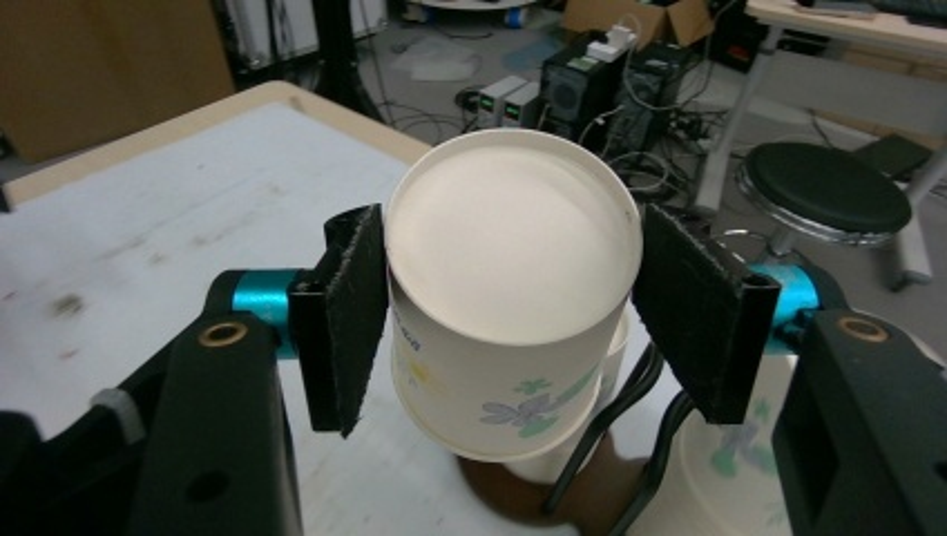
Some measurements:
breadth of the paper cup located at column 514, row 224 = 4.8 cm
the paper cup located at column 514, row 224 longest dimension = 8.7 cm
